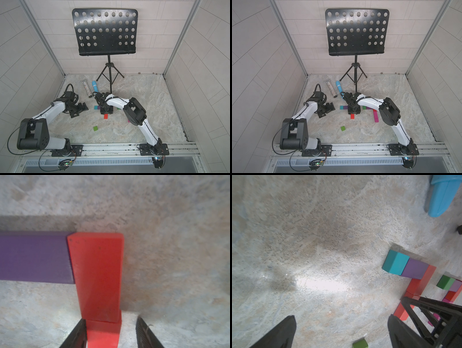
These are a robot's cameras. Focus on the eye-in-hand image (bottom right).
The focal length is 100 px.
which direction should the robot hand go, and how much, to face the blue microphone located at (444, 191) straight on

12.1 cm right / 10.4 cm up

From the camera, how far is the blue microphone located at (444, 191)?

About 11.9 cm

